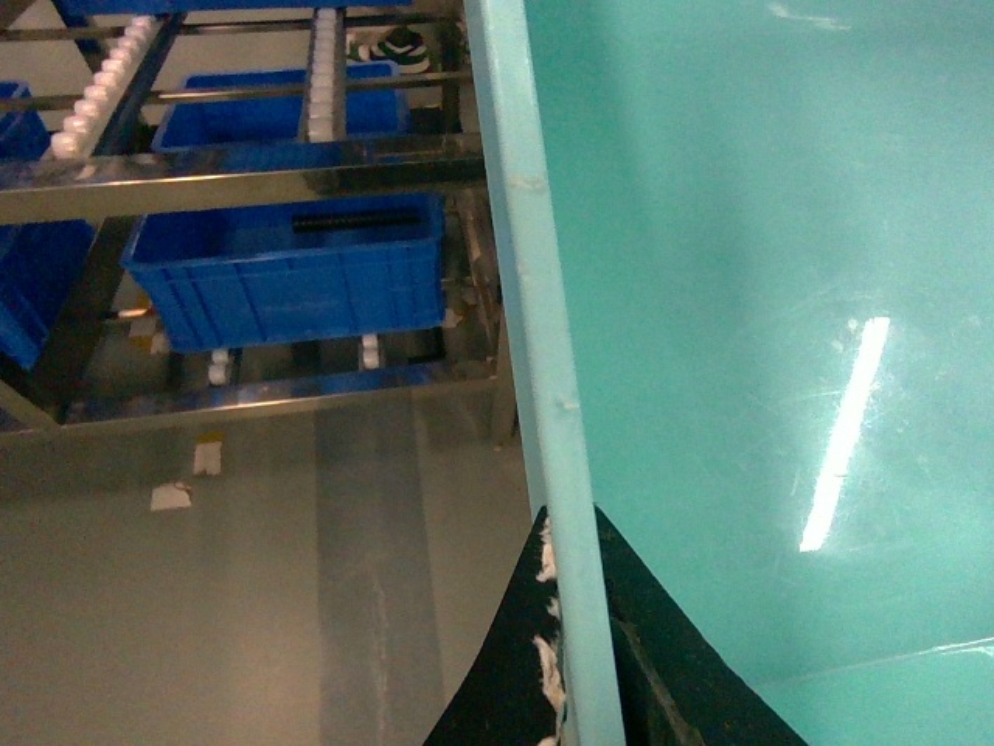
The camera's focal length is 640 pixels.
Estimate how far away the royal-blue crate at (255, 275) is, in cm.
84.2
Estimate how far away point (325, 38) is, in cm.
74.0
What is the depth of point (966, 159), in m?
0.18
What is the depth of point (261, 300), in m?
0.88
